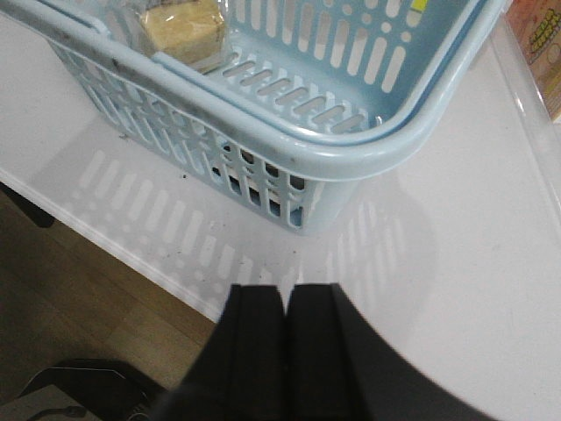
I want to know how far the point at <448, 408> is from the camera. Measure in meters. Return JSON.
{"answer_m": 0.066}
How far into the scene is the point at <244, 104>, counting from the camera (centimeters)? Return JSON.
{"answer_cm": 21.5}
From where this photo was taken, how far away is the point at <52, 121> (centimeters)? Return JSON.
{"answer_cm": 43.0}
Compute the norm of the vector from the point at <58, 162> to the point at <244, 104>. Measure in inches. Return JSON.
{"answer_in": 10.8}
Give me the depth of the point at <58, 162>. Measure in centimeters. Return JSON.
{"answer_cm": 41.0}
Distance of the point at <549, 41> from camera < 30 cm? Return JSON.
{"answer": false}
